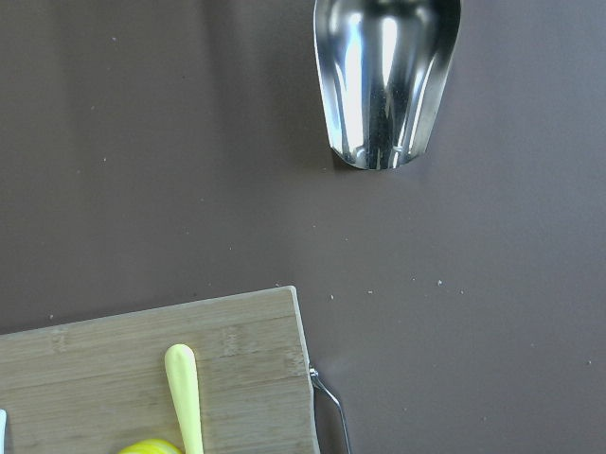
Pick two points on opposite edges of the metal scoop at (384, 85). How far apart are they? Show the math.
Actual size ≈ 8.8 cm
Edges: (319, 85), (445, 85)
Size in pixels = 445 - 319 = 126 px
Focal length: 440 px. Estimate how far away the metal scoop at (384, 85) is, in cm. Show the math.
Depth = focal length × actual size / size in pixels = 440 × 8.8 / 126 = 30.7 cm
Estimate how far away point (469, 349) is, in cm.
32.4
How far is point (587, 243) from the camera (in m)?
0.32
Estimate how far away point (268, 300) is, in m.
0.32
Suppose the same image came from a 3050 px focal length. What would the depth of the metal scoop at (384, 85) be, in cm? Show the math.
Depth = focal length × actual size / size in pixels = 3050 × 8.8 / 126 = 213.0 cm
